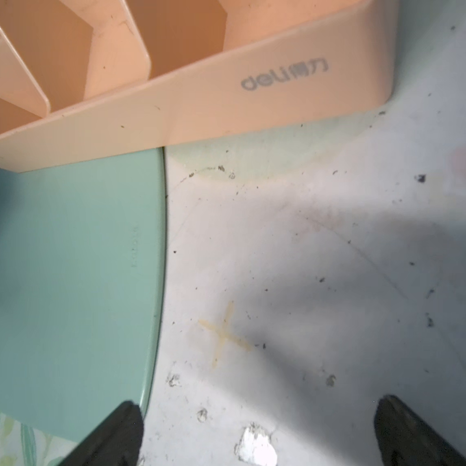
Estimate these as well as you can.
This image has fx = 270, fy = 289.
(1) Which way, up or down in its own camera frame, should the end effector shift to point directly at the peach file organizer at <195, 106>?
Solution: up
(2) Quick one: lateral offset from the jaws to the peach file organizer at <195, 106> (meters)?
Solution: left 0.02 m
(3) Depth of the peach file organizer at <195, 106> from the viewer (meters)?
Solution: 0.11 m
